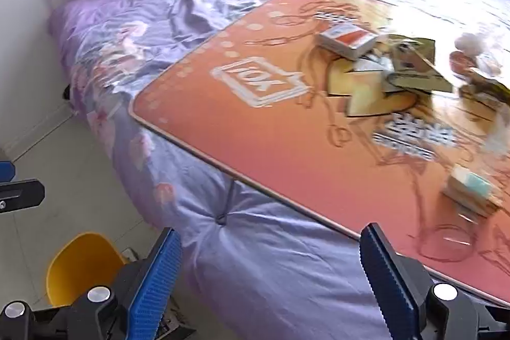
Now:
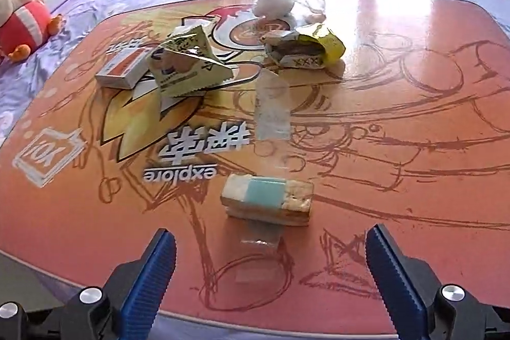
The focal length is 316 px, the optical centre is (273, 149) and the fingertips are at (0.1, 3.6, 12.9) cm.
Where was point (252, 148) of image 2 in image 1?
[458, 151]
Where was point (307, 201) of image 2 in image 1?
[500, 200]
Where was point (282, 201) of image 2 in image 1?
[488, 195]
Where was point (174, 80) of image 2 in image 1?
[409, 74]
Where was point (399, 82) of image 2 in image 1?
out of view
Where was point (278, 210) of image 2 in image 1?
[484, 200]
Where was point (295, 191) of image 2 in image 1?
[495, 192]
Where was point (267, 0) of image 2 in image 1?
[470, 40]
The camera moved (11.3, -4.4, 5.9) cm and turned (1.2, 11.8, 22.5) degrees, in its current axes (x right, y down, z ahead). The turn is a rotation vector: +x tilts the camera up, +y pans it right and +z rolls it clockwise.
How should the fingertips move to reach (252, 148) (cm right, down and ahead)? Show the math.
Same point in image 1: (458, 151)
Lens distortion: too large to triangulate
Depth ~ 21.3 cm
Right of the camera = (x - centre x) * depth / focal length = (252 - 273) * 21.3 / 316 = -1.4 cm
Down from the camera = (y - centre y) * depth / focal length = (148 - 149) * 21.3 / 316 = -0.1 cm
From the fingertips = (right, down, depth) - fingertips = (-1.4, -0.1, 21.3) - (0.1, 3.6, 12.9) = (-1.5, -3.7, 8.4) cm
Between the fingers? no
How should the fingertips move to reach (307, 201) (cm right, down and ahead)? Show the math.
Same point in image 1: (500, 200)
Lens distortion: too large to triangulate
Depth ~ 16.2 cm
Right of the camera = (x - centre x) * depth / focal length = (307 - 273) * 16.2 / 316 = 1.7 cm
Down from the camera = (y - centre y) * depth / focal length = (201 - 149) * 16.2 / 316 = 2.7 cm
From the fingertips = (right, down, depth) - fingertips = (1.7, 2.7, 16.2) - (0.1, 3.6, 12.9) = (1.6, -0.9, 3.3) cm
Between the fingers? no
